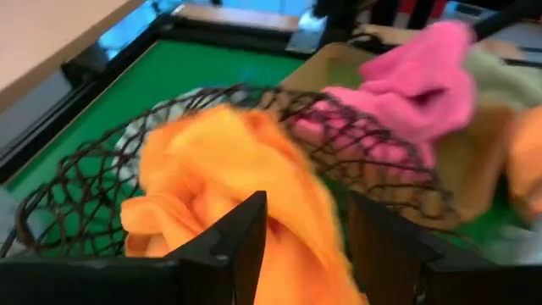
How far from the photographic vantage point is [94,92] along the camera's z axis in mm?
442

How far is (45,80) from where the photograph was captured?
0.475m

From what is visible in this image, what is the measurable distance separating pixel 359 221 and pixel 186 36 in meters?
0.562

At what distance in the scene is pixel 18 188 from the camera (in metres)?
0.331

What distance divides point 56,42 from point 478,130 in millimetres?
726

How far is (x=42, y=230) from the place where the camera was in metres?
0.284

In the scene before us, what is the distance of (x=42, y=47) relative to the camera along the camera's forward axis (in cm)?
50.6

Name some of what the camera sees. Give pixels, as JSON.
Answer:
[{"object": "cloth", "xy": [292, 241]}]

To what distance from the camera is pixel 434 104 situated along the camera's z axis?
271 millimetres

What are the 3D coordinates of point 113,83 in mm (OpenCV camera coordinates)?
(-273, -123, 465)

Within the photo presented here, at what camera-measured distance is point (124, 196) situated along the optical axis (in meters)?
0.319

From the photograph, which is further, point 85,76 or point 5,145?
point 85,76

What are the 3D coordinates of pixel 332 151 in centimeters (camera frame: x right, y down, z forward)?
(6.3, -0.4, 29.2)

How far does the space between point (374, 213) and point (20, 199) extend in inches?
16.19

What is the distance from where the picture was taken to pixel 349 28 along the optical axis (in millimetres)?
452

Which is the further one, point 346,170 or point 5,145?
point 5,145

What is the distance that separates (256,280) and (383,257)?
3.9 cm

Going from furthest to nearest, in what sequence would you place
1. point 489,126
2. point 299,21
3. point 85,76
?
point 299,21
point 85,76
point 489,126
